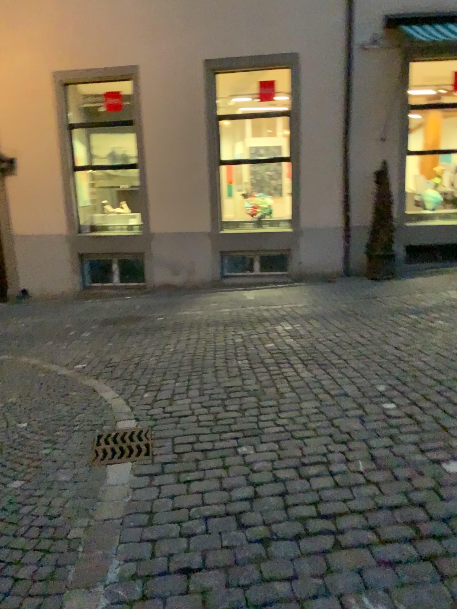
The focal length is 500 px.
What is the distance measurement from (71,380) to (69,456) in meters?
1.68

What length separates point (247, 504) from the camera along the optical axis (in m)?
2.53

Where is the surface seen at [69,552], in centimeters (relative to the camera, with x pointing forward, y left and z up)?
(224, 71, -113)

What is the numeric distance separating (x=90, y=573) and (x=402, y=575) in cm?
126

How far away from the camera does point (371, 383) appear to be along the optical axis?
13.7ft

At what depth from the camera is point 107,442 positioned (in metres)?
3.37

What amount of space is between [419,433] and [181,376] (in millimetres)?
2329

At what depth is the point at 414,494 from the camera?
2492 mm

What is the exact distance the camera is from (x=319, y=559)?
6.84ft

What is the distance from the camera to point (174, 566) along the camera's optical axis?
212cm

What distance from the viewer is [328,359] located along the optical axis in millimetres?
4922

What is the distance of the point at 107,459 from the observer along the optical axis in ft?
10.2

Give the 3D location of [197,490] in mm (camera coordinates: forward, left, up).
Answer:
(2707, 161, -1034)

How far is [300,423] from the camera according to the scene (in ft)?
11.5

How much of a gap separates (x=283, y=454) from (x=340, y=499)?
60 centimetres

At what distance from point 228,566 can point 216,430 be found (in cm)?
141

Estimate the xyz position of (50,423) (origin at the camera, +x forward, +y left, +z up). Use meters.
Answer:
(3.74, 1.32, -0.93)
